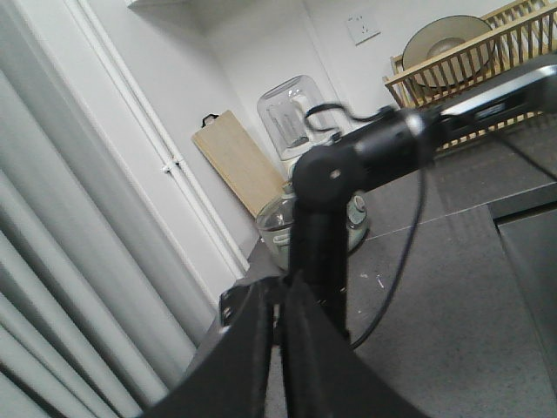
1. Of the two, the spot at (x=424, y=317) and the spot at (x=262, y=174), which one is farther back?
spot at (x=262, y=174)
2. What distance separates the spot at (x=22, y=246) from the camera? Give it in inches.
27.2
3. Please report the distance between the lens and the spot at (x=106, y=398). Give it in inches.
28.6
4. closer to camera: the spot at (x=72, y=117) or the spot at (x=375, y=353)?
spot at (x=375, y=353)
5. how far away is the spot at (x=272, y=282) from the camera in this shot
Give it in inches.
18.1
